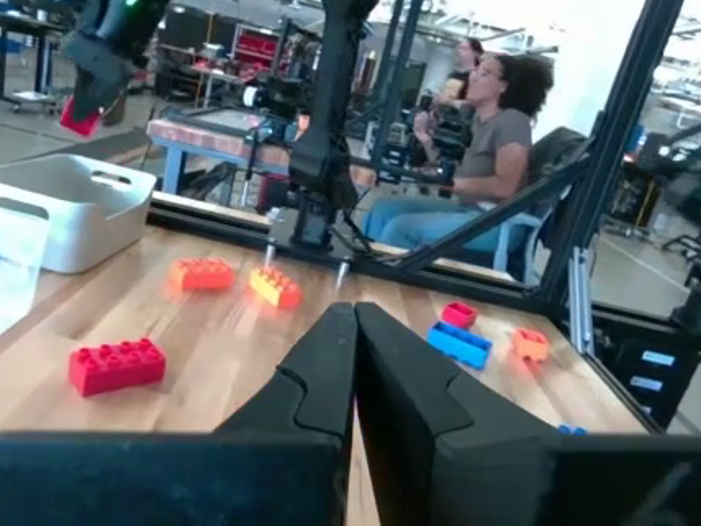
Input: Relative to where the orange two-by-four studded brick at (274, 287) is, is the red block at (110, 366) closer to the lens or farther from it?
A) closer
B) farther
Output: A)
Input: Where is the red block at (110, 366) relative to the orange two-by-four studded brick at (274, 287) in the image, left or right?
A) right
B) left
Output: B)
Input: is the orange two-by-four studded brick at (274, 287) down or up from the red block at (110, 366) in the frame
A) up
B) down
Output: A)
Input: I need the orange block at (529, 340) at the red block at (110, 366). Do I move it left or right in the picture?
A) left
B) right
Output: A)
Input: the move from the blue block at (452, 341) to the orange two-by-four studded brick at (274, 287) in camera left/right, up/down, forward/back?
A) left by 19.7cm, then down by 5.6cm, then forward by 3.1cm
B) right by 19.7cm, then up by 5.6cm, then forward by 3.1cm
C) right by 19.7cm, then down by 5.6cm, then forward by 3.1cm
D) left by 19.7cm, then up by 5.6cm, then forward by 3.1cm
Output: D)
